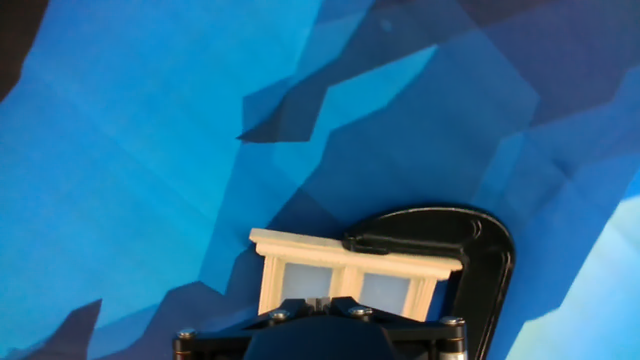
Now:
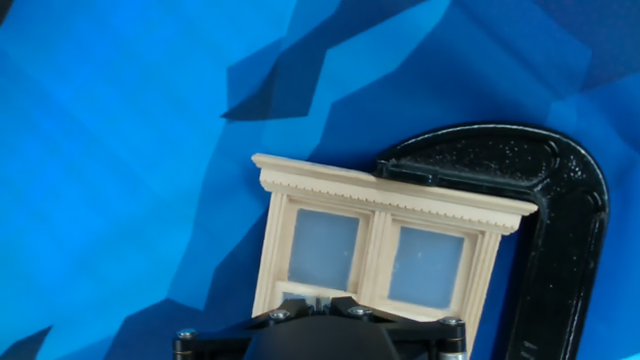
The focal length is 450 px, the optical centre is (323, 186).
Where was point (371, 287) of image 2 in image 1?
hidden
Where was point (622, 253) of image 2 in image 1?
[522, 289]
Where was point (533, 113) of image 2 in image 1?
[464, 192]
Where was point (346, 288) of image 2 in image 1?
hidden
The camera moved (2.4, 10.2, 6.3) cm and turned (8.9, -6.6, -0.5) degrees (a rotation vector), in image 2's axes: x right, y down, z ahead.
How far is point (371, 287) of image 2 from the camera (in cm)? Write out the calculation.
Same point in image 1: hidden, so can't triangulate
Depth by eye ≈ 27.6 cm
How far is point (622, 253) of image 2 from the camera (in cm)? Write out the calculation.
Same point in image 1: (522, 289)
Lens distortion: small
Without the rotation = (522, 289) rotated by (-8.9, 6.6, 0.5) degrees = (599, 377)
Parallax in y = 377 - 253 = 124 px
Pixels from centre = 377 - 186 = 191 px
Depth = (focal length × move down - pixels from centre × move ahead) / parallax = (450 × 10.2 - 191 × 6.3) / 124 = (4590 - 1203.3) / 124 = 3386.7 / 124 = 27.3 cm
